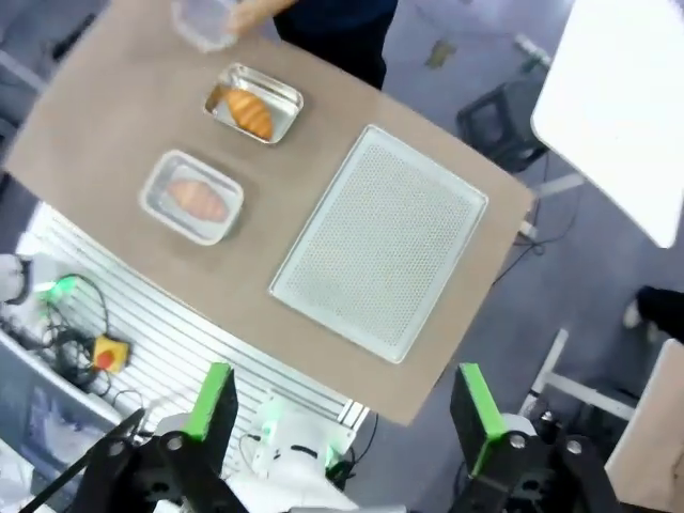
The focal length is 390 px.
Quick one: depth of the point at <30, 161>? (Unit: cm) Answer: 71.5
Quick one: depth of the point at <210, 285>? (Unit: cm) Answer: 75.1
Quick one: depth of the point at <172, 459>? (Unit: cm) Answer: 8.1
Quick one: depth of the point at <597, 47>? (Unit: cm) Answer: 83.9
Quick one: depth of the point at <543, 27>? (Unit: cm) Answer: 176.9
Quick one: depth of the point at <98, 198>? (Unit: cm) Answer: 73.2
